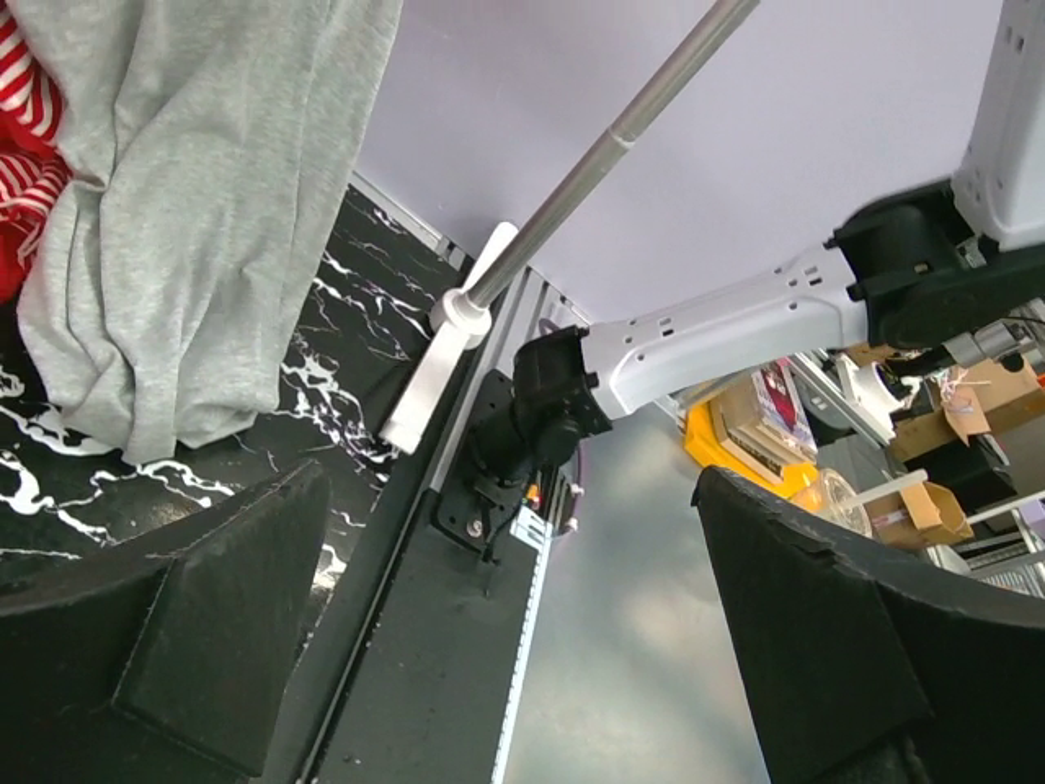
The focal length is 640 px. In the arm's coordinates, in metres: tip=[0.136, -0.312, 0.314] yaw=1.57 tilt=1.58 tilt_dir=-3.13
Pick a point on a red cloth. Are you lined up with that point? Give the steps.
Red cloth: pixel (35, 172)
Where the gripper would land if lowered straight down: (161, 735)
Error right in the image ≈ -0.191 m
Error up in the image ≈ 0.276 m
Image right, in the arm's axes = (cos(yaw), sin(yaw)) = (cos(1.57), sin(1.57)) = (0.001, 1.000)
Image up, in the arm's axes = (-sin(yaw), cos(yaw)) = (-1.000, 0.001)
Move = error right * image right + error up * image up = -0.191 * (0.001, 1.000) + 0.276 * (-1.000, 0.001) = (-0.276, -0.191) m
Goal = tip + move = (0.136, -0.312) + (-0.276, -0.191) = (-0.140, -0.503) m
Distance to move = sqrt((-0.276)^2 + (-0.191)^2) = 0.336 m
Lined up (within 0.02 m)? 0.336 >= 0.02, so no
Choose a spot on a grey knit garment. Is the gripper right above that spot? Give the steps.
Grey knit garment: pixel (216, 121)
Where the gripper would land if lowered straight down: (161, 735)
Error right in the image ≈ -0.116 m (measured parallel to the ground, though from here the point appears right of the landing spot)
Error up in the image ≈ 0.299 m
Image right, in the arm's axes = (cos(yaw), sin(yaw)) = (cos(1.57), sin(1.57)) = (0.001, 1.000)
Image up, in the arm's axes = (-sin(yaw), cos(yaw)) = (-1.000, 0.001)
Move = error right * image right + error up * image up = -0.116 * (0.001, 1.000) + 0.299 * (-1.000, 0.001) = (-0.299, -0.116) m
Goal = tip + move = (0.136, -0.312) + (-0.299, -0.116) = (-0.163, -0.428) m
Distance to move = sqrt((-0.299)^2 + (-0.116)^2) = 0.321 m
Lined up (within 0.02 m)? 0.321 >= 0.02, so no
